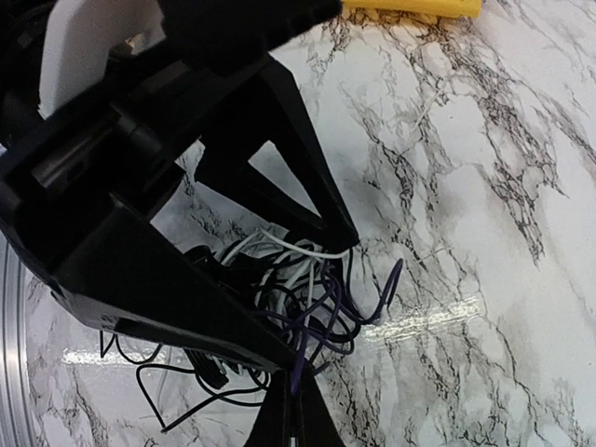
What's the depth of the spot at (494,259) in this frame, in centimetres? Use a full sentence. -> The depth at the spot at (494,259) is 15.8 cm.
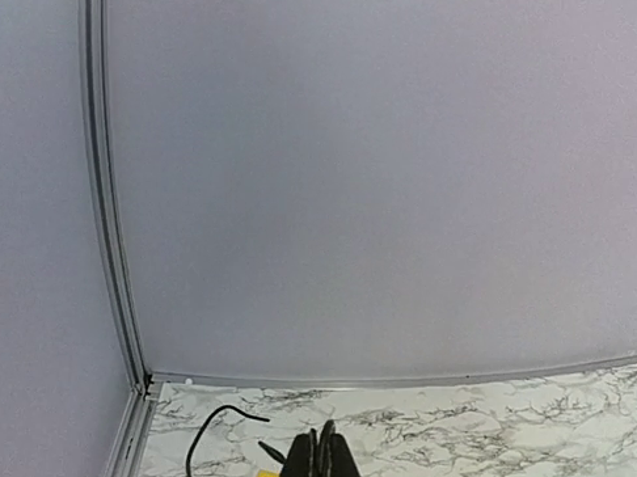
What's the depth of the spot at (438,404) in this frame, in centimetres? Use a full sentence. -> The depth at the spot at (438,404) is 75.5 cm.
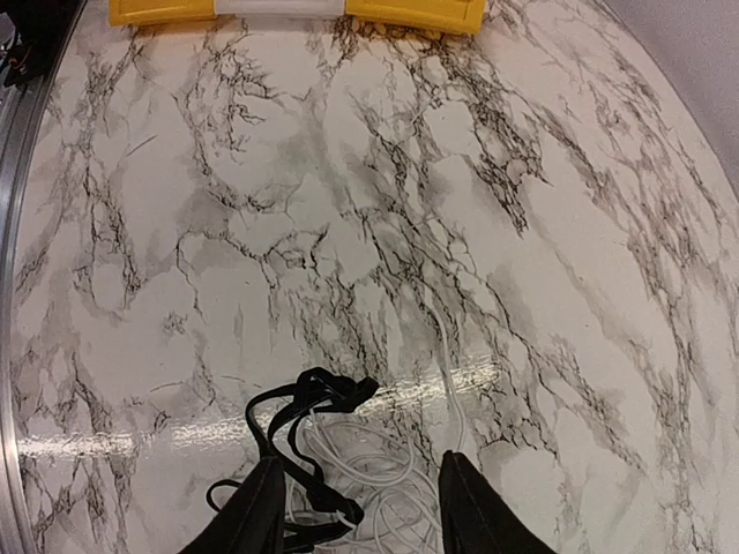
What's the depth of the spot at (584,507) in this frame, in centimetres? Use a full sentence. -> The depth at the spot at (584,507) is 20.0 cm.
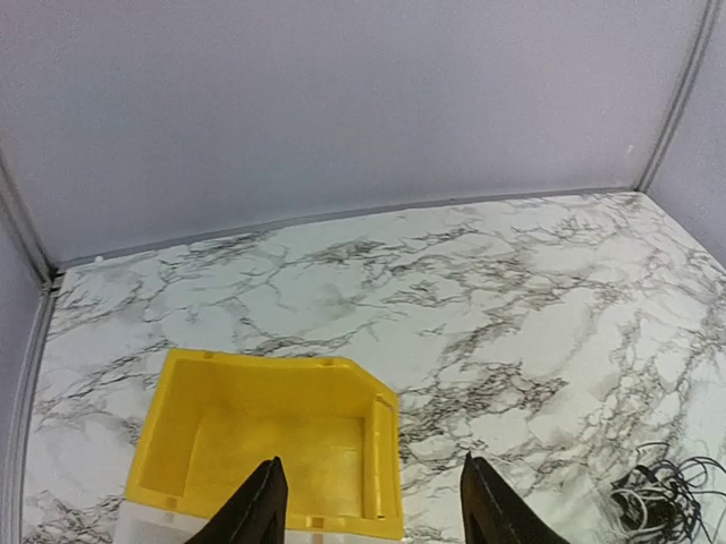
What's the depth of the spot at (304,457) in this frame, in centimetres? Use a full sentence. -> The depth at the spot at (304,457) is 28.6 cm.
